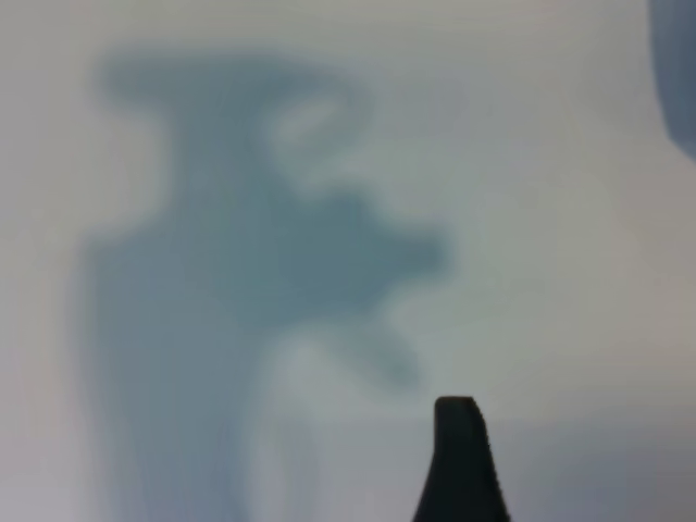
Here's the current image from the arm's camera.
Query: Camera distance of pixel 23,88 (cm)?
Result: It's 34.2 centimeters away.
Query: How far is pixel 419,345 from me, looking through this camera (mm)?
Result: Around 325 millimeters.
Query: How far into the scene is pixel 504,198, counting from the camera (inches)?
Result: Estimated at 13.2 inches.
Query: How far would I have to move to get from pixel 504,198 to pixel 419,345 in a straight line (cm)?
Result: Best guess: 10.1 centimeters.
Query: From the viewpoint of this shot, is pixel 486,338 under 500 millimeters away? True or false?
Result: true
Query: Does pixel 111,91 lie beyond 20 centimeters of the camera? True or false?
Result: true
